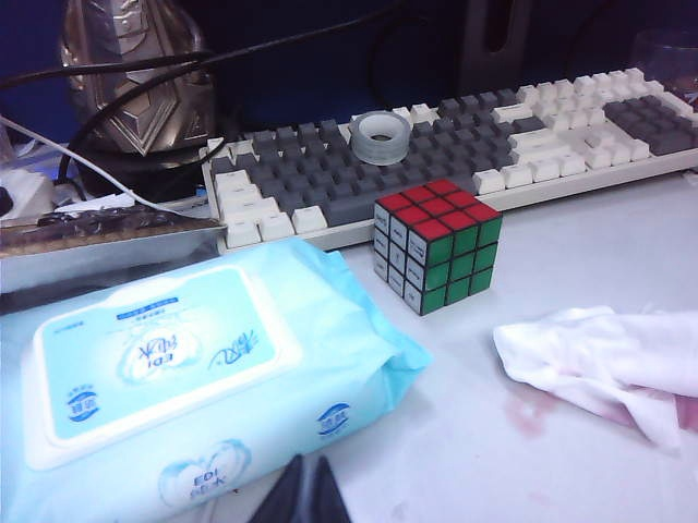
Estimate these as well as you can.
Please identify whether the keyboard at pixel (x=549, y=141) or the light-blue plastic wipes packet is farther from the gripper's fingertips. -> the keyboard
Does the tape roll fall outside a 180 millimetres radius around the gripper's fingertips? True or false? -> true
